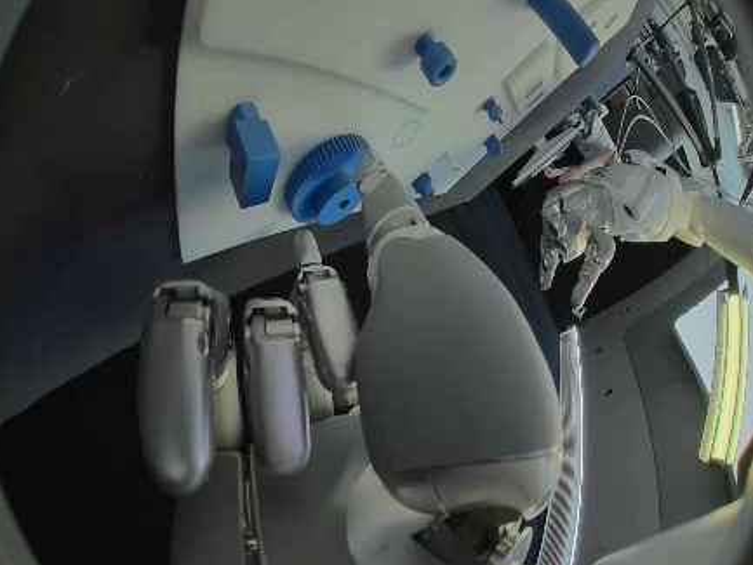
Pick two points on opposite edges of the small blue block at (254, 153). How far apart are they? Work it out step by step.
Physical size ≈ 3.1 cm
Edges: (251, 102), (257, 203)
Size in pixels = √((257 - 251)² + (203 - 102)²) = 101 px
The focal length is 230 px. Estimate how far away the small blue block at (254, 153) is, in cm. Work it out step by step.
Distance = focal length · physical size / size in pixels = 230 · 3.1 / 101 = 7.1 cm
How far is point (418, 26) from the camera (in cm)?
7.4
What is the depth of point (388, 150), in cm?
16.6
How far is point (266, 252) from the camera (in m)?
0.205
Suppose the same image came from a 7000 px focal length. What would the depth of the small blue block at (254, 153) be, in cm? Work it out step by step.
Distance = focal length · physical size / size in pixels = 7000 · 3.1 / 101 = 214.9 cm
